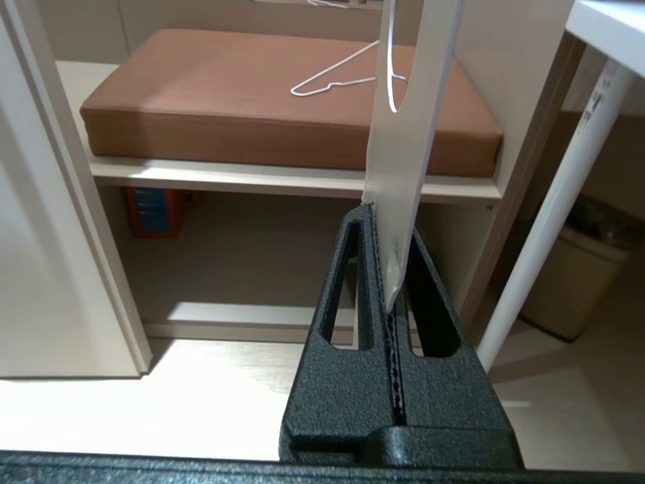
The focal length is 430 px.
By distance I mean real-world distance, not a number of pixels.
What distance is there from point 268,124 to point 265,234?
19.42 inches

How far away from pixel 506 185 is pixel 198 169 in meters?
0.509

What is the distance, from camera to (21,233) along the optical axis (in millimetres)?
656

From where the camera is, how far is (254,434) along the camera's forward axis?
82.8 centimetres

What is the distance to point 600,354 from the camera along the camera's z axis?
0.999m

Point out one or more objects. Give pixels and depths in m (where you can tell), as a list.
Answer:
- bin (587, 275): 0.901 m
- sign (410, 134)

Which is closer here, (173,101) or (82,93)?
(173,101)

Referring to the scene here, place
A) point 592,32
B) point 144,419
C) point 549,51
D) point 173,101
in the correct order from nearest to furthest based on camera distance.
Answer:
point 592,32 < point 549,51 < point 173,101 < point 144,419

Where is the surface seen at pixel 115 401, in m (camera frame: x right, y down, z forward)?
(-0.407, 0.315, 0.865)

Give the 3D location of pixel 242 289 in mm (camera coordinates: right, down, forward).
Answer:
(-185, 110, 1024)

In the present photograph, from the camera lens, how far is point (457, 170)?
74.9cm

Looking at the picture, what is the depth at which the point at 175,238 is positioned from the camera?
3.707 feet

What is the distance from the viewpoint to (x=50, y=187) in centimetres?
60.7

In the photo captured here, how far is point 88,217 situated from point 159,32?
541 millimetres

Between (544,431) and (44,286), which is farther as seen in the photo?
(544,431)

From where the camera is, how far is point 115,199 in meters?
1.007

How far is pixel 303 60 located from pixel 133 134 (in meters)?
0.376

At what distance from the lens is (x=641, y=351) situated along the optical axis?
101.5 centimetres
